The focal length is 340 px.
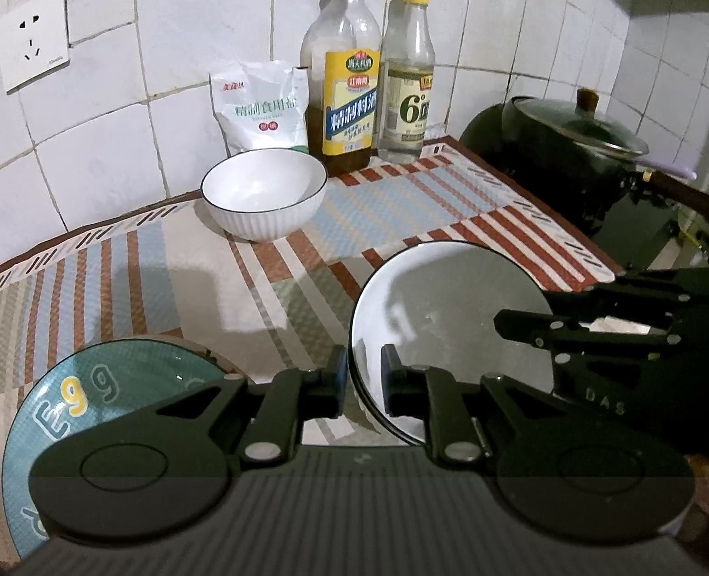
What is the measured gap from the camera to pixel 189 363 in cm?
18.5

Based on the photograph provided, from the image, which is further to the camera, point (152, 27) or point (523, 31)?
point (523, 31)

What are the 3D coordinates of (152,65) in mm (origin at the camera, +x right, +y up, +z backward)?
(-216, 232, -256)

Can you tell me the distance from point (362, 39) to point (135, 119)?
27.0 centimetres

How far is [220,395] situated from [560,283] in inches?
13.65

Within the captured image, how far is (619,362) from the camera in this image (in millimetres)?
101

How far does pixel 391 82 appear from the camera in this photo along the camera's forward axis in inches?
14.68

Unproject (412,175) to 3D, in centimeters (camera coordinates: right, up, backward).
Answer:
(7.8, 15.1, -43.7)

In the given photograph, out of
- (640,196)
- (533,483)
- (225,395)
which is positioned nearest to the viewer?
(533,483)

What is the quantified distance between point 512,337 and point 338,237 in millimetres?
208

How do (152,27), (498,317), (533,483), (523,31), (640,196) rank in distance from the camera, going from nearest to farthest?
(533,483) < (498,317) < (152,27) < (523,31) < (640,196)

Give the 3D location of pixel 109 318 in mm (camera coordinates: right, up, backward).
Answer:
(-219, -30, -247)

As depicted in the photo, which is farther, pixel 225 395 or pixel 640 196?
pixel 640 196

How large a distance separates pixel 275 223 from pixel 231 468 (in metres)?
0.24

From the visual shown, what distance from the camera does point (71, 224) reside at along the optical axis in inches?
12.43

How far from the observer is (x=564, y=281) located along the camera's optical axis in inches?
12.51

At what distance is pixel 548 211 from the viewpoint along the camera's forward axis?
1.344 ft

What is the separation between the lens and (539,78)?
21.49 inches

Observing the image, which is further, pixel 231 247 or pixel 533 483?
pixel 231 247

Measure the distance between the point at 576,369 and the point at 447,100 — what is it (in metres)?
0.52

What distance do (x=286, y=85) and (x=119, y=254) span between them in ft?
0.87

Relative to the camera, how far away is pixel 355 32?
297mm

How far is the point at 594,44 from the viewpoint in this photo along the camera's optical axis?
0.53 m
